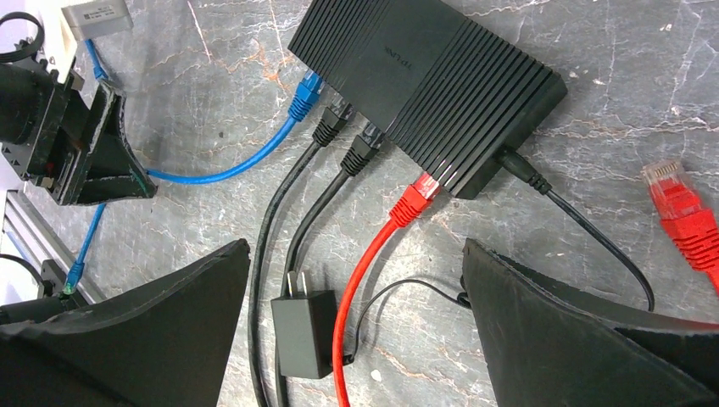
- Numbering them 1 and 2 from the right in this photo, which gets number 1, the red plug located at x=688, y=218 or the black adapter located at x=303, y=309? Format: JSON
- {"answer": "the red plug"}
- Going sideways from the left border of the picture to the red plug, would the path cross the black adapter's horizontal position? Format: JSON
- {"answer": "yes"}
